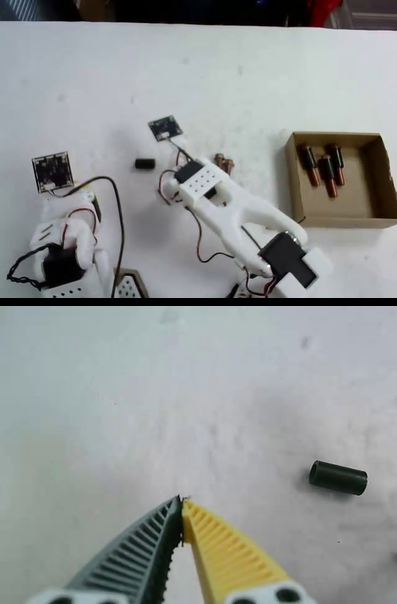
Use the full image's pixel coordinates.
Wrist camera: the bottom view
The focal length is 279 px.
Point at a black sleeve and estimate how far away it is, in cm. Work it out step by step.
Location: (337, 477)
Endpoints: (335, 490), (340, 466)
Size in the image = sqrt((340 - 335)^2 + (490 - 466)^2) = 25 px
Physical size: about 1.9 cm
Distance = focal length * physical size / size in the image = 279 * 1.9 / 25 = 21.2 cm
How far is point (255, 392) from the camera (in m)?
0.266
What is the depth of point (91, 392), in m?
0.285
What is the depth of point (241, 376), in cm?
27.6
